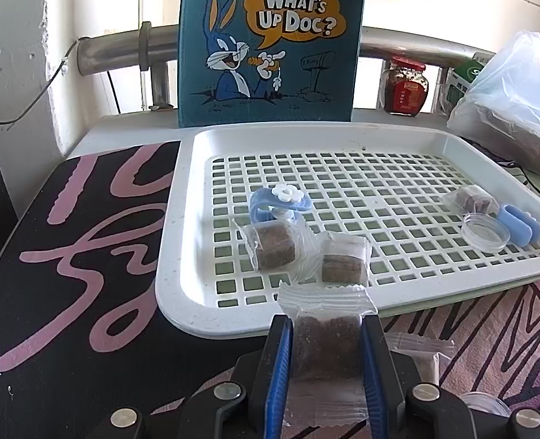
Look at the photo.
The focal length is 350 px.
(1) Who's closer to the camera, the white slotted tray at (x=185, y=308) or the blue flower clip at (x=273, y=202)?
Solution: the white slotted tray
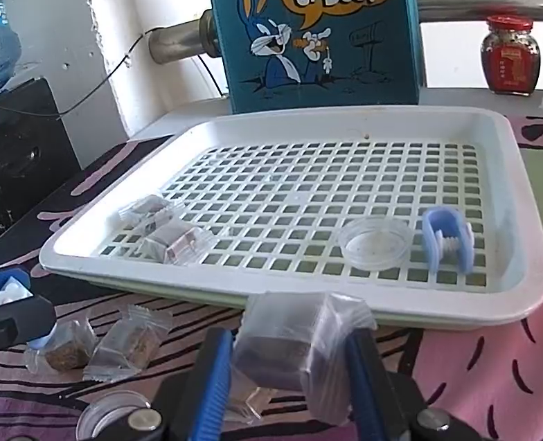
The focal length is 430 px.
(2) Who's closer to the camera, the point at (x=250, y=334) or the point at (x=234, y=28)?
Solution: the point at (x=250, y=334)
